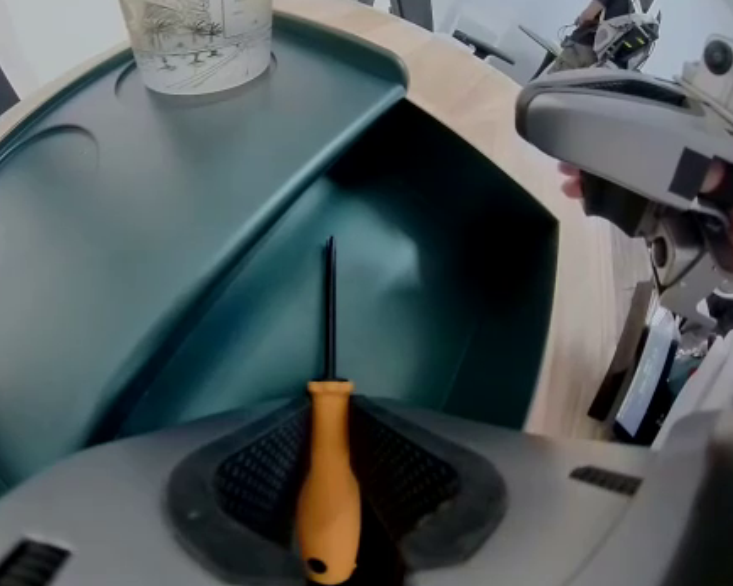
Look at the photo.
the black shaft seen at (x=330, y=323) → the open dark green drawer seen at (x=456, y=299) length (inches) ... 3.3
real distance the spot at pixel (x=233, y=80) to the spot at pixel (x=389, y=90) (inches) ... 2.9
sensor-to-open dark green drawer seen at (x=456, y=299) distance (inches) ... 6.3
